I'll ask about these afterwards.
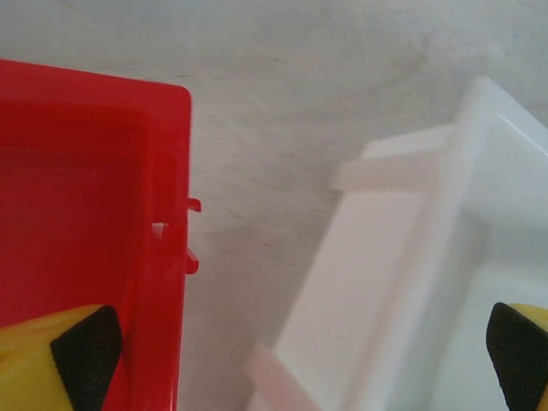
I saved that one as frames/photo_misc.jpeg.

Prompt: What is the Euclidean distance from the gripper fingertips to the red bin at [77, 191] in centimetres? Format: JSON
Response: {"estimate_cm": 10.3}

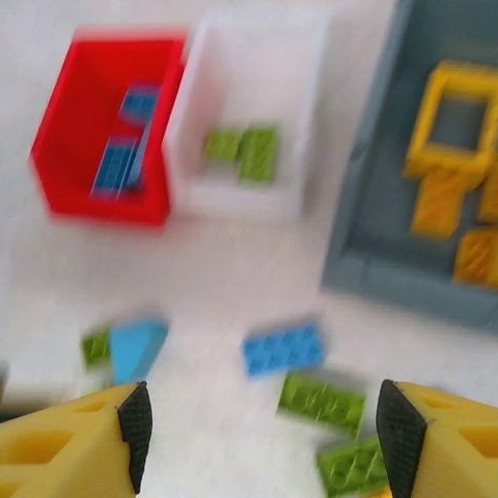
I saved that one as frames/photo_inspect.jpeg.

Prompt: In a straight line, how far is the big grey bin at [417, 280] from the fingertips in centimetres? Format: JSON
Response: {"estimate_cm": 22.5}

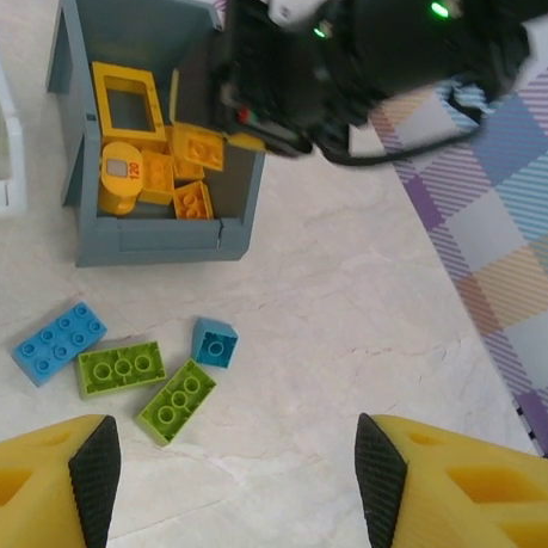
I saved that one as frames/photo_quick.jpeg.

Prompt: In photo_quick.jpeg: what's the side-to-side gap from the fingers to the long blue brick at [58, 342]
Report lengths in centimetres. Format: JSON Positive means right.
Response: {"right_cm": -13.1}

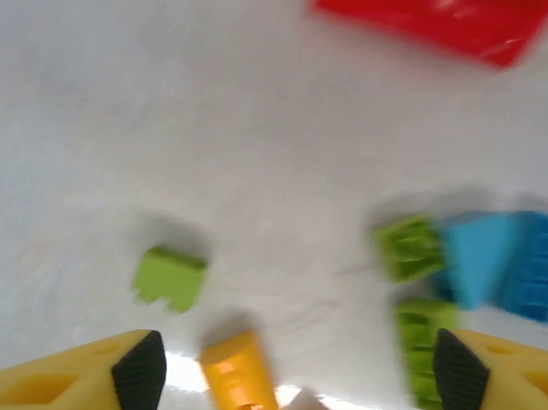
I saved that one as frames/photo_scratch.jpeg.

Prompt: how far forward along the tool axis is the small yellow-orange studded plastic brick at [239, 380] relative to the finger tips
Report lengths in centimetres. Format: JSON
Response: {"estimate_cm": 6.5}

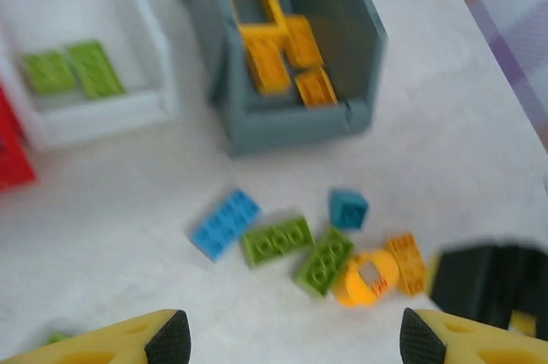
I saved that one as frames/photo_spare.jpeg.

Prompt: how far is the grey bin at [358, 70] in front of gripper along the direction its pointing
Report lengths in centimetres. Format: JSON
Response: {"estimate_cm": 31.6}

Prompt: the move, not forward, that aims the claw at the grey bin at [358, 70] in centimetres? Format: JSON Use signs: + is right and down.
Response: {"right_cm": 6.7, "down_cm": -2.1}

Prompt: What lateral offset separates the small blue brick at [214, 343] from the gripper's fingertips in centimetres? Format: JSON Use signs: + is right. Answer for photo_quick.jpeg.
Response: {"right_cm": -1.7}

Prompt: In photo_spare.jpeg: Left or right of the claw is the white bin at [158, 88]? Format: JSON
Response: {"estimate": "left"}

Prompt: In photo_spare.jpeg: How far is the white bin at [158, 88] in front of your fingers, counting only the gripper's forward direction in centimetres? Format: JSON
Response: {"estimate_cm": 26.0}

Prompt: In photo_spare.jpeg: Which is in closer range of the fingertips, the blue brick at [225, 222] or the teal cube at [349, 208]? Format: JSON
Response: {"estimate": "blue brick"}

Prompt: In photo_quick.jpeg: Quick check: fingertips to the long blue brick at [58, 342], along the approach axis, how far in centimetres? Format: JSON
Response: {"estimate_cm": 22.0}

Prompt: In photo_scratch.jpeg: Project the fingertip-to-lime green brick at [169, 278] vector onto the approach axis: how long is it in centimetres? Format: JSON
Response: {"estimate_cm": 8.2}

